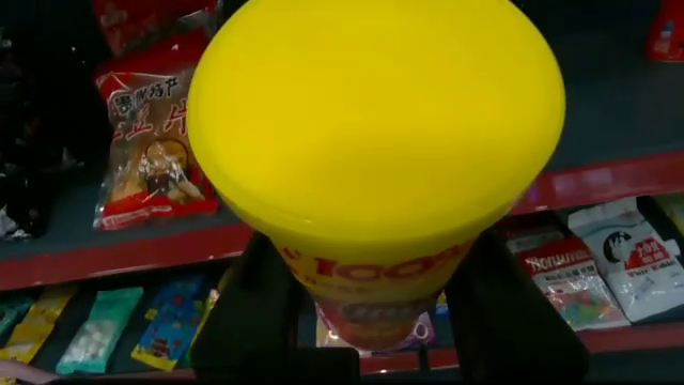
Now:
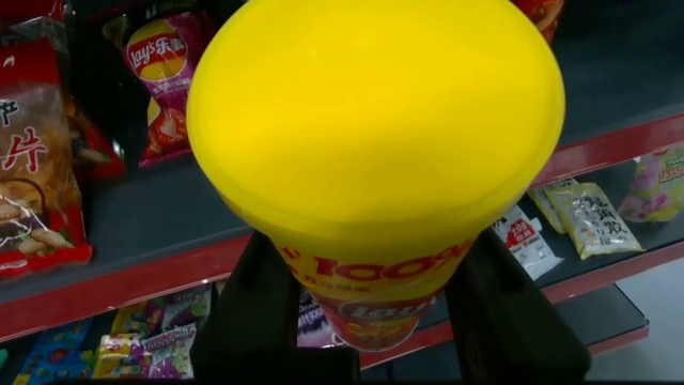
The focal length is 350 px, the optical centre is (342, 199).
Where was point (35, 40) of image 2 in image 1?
[194, 29]
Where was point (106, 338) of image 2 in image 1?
[213, 292]
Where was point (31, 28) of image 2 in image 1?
[193, 19]
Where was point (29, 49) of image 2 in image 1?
[188, 37]
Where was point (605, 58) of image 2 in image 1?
out of view
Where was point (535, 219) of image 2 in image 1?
[672, 241]
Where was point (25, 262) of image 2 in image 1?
[170, 207]
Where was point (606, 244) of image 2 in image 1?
out of view
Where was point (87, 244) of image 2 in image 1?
[215, 198]
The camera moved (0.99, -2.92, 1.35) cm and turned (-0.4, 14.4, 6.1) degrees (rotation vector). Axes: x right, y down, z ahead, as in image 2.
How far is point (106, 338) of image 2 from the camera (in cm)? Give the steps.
Same point in image 1: (213, 292)
Lens distortion: small
With the camera's turn undone = (213, 292) rotated by (0.4, -14.4, -6.1) degrees = (114, 322)
Shift in y = 322 - 338 = -16 px
Pixels from centre = 322 - 199 = 123 px
Depth = (focal length * move down - pixels from centre * move ahead) / shift = (350 * (-2.92) - 123 * 1.35) / (-16) = (-1022 - 166.05) / (-16) = -1188.05 / (-16) = 74.3 cm
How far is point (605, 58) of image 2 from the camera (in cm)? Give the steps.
Same point in image 1: out of view, so can't triangulate
Depth ~ 50.7 cm
